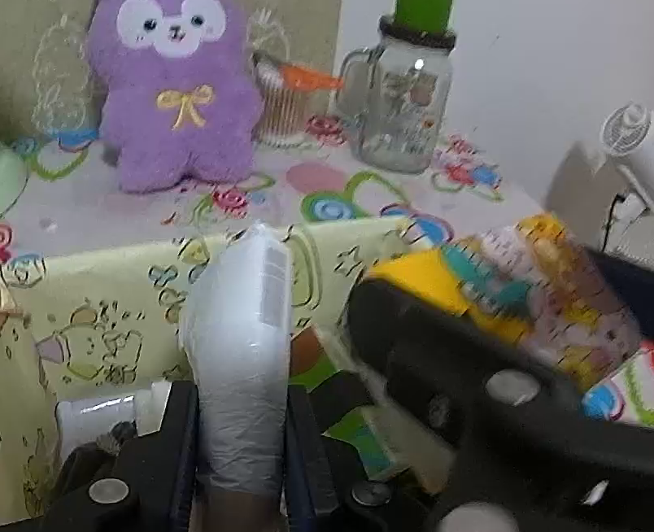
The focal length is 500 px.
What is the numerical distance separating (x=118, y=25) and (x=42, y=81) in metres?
0.135

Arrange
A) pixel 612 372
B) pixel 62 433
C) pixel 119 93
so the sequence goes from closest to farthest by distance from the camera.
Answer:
pixel 612 372 < pixel 62 433 < pixel 119 93

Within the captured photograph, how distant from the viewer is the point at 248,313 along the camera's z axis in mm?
109

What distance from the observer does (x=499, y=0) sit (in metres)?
0.545

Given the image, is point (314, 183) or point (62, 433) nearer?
point (62, 433)

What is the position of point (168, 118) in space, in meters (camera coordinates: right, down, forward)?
(-0.120, -0.116, 0.363)

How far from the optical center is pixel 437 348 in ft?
0.279

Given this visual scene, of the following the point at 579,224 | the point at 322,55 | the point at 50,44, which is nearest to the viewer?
the point at 50,44

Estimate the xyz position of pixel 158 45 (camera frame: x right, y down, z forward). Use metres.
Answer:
(-0.127, -0.176, 0.351)

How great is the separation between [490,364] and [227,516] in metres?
0.058

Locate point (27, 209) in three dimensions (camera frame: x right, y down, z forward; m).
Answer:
(-0.240, -0.047, 0.350)

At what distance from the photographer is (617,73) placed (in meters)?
0.695

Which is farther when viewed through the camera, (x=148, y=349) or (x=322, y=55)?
(x=322, y=55)

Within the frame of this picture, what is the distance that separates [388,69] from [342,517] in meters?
0.413

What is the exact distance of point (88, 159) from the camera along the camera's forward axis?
1.376 ft

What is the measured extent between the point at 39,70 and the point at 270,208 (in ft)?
0.908

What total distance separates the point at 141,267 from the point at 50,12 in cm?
35.6

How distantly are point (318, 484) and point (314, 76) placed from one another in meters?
0.410

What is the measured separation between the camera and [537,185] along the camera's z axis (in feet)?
2.581

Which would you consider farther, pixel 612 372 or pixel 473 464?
pixel 612 372

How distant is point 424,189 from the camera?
462 mm

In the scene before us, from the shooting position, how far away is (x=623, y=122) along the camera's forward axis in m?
0.606

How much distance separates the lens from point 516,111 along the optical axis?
0.667m
